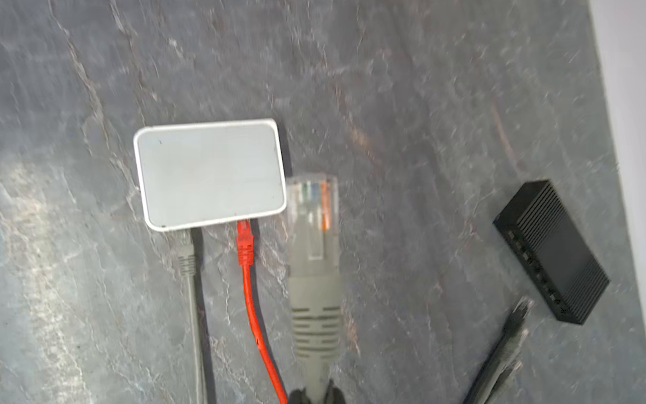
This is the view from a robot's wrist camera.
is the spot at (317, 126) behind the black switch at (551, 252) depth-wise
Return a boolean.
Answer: False
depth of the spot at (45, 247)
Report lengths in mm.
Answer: Roughly 219 millimetres.
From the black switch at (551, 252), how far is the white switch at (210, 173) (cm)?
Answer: Roughly 34.5 centimetres.
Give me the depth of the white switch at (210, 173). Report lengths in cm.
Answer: Roughly 24.1 centimetres.
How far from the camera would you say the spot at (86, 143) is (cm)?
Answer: Roughly 23.4 centimetres.
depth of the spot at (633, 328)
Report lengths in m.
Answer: Roughly 0.424 metres.
